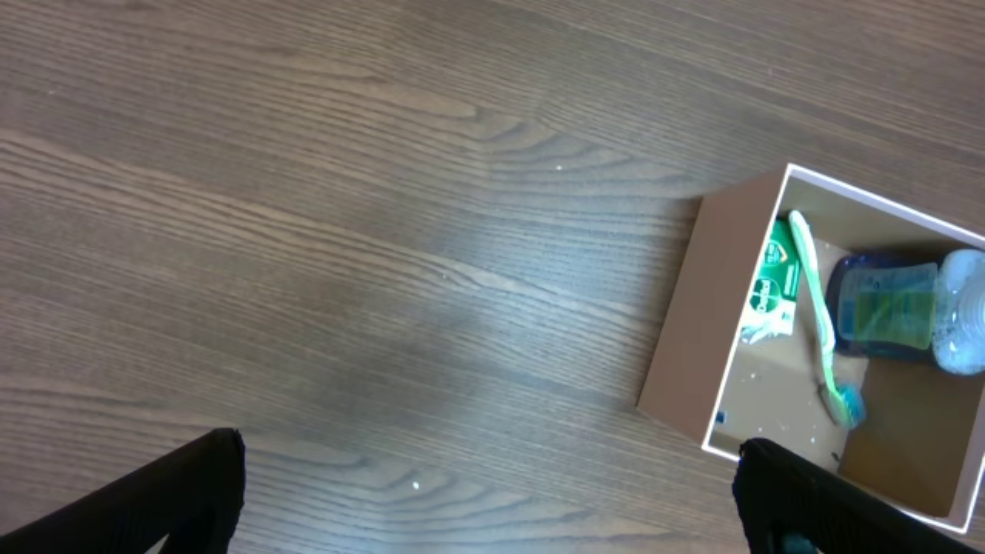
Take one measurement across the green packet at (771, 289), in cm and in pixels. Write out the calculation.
Real span ≈ 9.2 cm
Edges: (765, 338), (780, 220)
Span in pixels = √((780 - 765)² + (338 - 220)²) = 119 px
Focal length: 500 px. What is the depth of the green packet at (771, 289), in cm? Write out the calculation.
Depth = focal length · real span / span in pixels = 500 · 9.2 / 119 = 38.7 cm
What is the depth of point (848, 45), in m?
0.43
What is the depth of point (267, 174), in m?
0.38
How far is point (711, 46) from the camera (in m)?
0.42
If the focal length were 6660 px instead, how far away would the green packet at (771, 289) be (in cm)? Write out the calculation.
Depth = focal length · real span / span in pixels = 6660 · 9.2 / 119 = 514.9 cm
